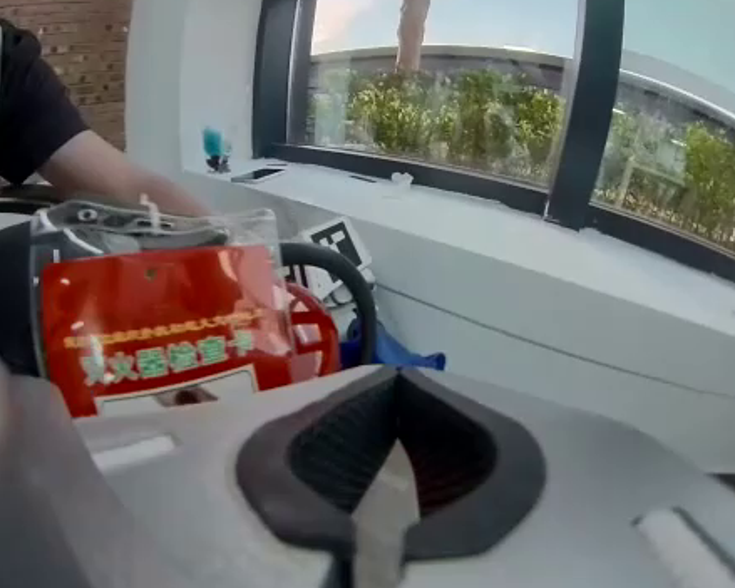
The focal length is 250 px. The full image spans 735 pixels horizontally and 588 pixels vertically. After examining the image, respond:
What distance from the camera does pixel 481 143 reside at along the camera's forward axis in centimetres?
48.3

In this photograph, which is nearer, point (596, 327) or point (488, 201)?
point (596, 327)

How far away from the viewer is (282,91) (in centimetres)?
68.0

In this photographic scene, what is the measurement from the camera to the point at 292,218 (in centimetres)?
41.5

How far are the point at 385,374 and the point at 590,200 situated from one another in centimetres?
49.9

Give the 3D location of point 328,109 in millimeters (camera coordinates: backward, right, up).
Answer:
(-670, -140, 577)

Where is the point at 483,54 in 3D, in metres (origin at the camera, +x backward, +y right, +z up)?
(-0.373, 0.254, 0.539)

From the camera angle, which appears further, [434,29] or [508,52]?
[434,29]

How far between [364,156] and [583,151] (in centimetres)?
51.2

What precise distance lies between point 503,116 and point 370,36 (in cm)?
45.3

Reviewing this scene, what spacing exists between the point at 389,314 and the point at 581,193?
1.364ft

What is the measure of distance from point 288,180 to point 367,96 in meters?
0.36

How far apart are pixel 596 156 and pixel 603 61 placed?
0.583 ft

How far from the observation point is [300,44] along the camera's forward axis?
0.60 metres

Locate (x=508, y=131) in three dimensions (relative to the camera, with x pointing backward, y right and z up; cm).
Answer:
(-43.6, 31.6, 36.0)

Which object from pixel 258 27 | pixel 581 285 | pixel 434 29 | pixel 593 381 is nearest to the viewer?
pixel 581 285

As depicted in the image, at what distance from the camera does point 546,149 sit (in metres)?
0.41

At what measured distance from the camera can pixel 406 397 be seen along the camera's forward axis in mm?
105

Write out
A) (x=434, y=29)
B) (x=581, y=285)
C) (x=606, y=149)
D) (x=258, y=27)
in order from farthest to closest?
1. (x=258, y=27)
2. (x=434, y=29)
3. (x=606, y=149)
4. (x=581, y=285)

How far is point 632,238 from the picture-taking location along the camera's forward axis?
343 mm

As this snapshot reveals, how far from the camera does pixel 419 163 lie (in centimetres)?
53.8

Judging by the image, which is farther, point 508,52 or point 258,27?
point 258,27

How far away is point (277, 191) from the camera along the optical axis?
433 millimetres
